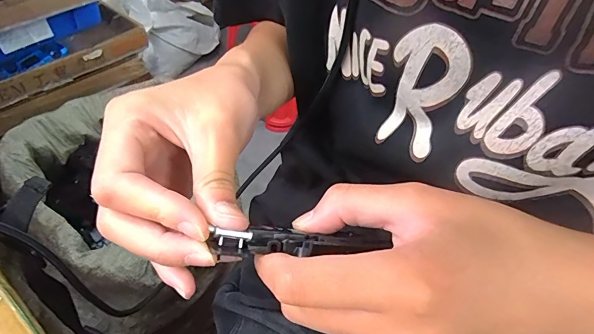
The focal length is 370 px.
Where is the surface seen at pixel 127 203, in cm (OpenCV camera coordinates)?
(-6.3, 1.4, 13.4)

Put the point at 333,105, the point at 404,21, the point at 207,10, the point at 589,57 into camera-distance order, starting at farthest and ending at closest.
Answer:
1. the point at 207,10
2. the point at 333,105
3. the point at 404,21
4. the point at 589,57

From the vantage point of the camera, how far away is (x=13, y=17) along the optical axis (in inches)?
25.01

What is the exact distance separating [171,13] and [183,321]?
1454 mm

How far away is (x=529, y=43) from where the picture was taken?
18.7cm

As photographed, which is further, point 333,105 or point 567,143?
point 333,105

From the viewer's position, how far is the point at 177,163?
18.6 centimetres

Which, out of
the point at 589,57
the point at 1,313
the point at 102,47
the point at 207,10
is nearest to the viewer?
the point at 1,313

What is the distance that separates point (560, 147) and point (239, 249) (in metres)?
0.159

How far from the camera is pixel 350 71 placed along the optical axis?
11.34 inches

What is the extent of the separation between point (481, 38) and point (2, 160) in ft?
2.008

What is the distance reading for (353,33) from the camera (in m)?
0.261

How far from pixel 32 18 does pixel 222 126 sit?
71.8 centimetres

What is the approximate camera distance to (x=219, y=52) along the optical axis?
175.6 centimetres

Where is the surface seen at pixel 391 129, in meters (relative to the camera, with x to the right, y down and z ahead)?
(0.064, -0.025, 0.267)

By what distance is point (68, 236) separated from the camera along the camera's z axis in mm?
443

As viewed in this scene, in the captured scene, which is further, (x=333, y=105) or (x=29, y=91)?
(x=29, y=91)

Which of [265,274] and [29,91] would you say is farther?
[29,91]

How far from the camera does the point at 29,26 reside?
0.680m

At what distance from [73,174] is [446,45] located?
0.661m

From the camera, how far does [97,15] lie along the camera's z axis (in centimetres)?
81.4

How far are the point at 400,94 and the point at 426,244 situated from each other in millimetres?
143

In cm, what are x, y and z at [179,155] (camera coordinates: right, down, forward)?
(-6.0, -0.6, 18.6)
